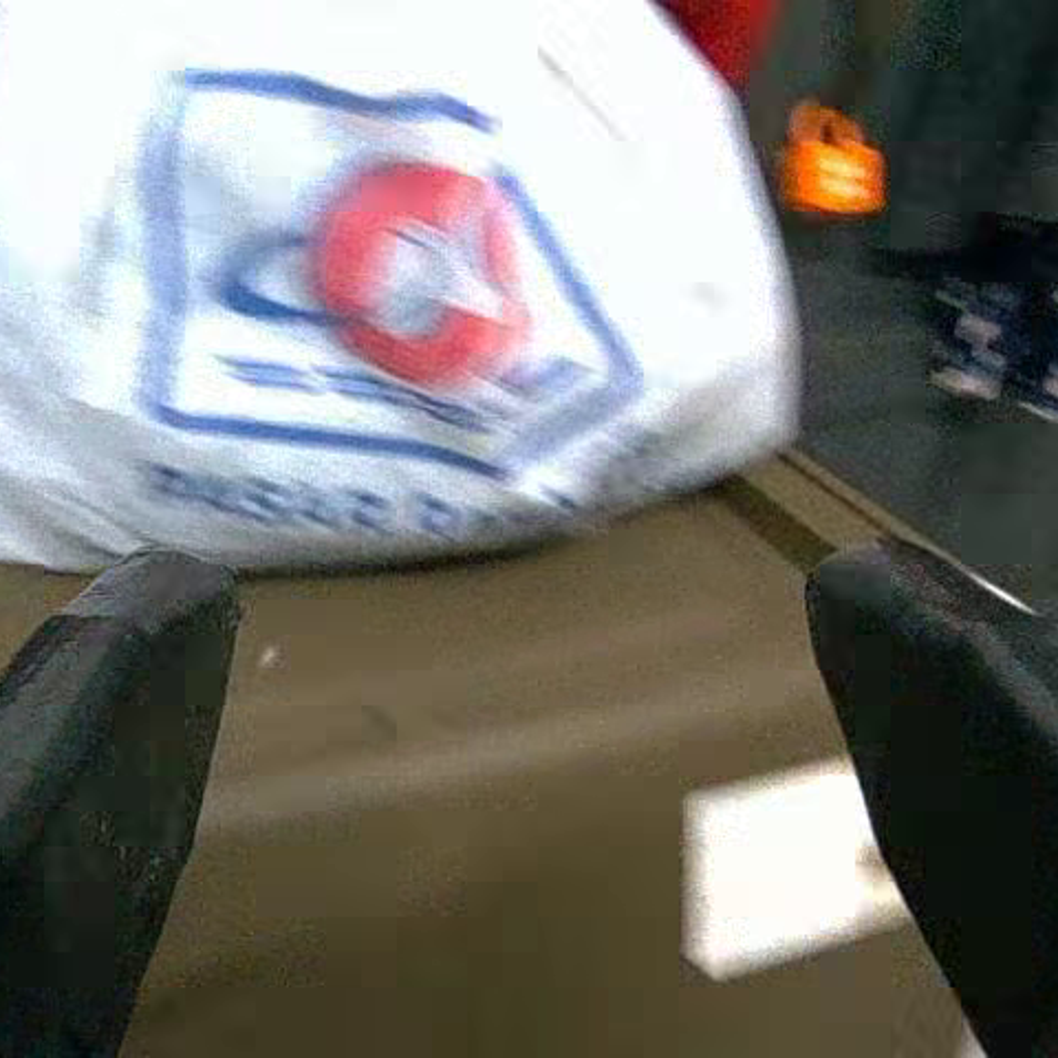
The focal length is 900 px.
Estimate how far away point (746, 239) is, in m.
0.314
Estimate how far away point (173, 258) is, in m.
0.239
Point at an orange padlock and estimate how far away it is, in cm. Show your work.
Location: (832, 170)
Edge pixels: (833, 111), (833, 214)
Size in the image = 214 - 111 = 103 px
True size ≈ 8.0 cm
Depth = focal length × true size / size in the image = 900 × 8.0 / 103 = 69.9 cm
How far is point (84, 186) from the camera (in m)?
0.239
